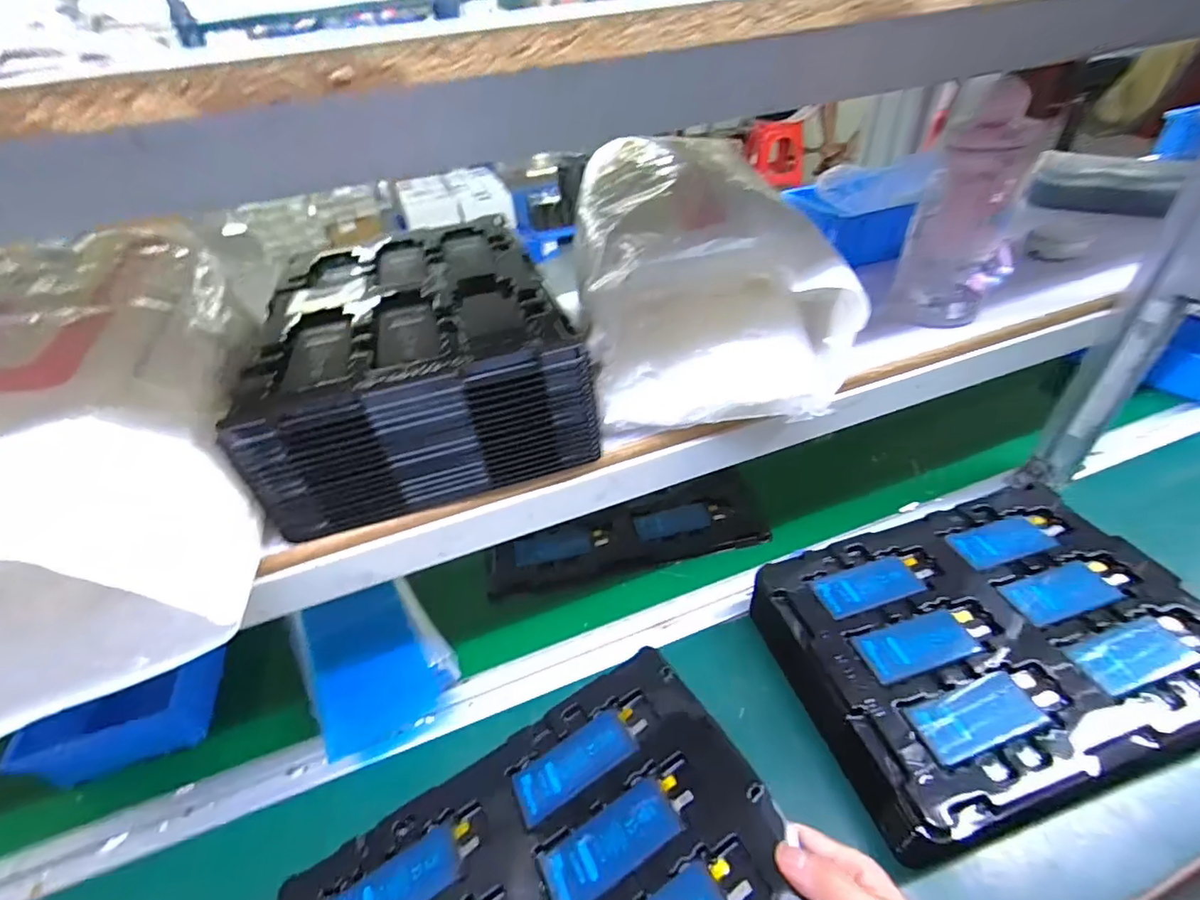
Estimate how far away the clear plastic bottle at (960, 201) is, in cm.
48.3
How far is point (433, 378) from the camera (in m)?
0.43
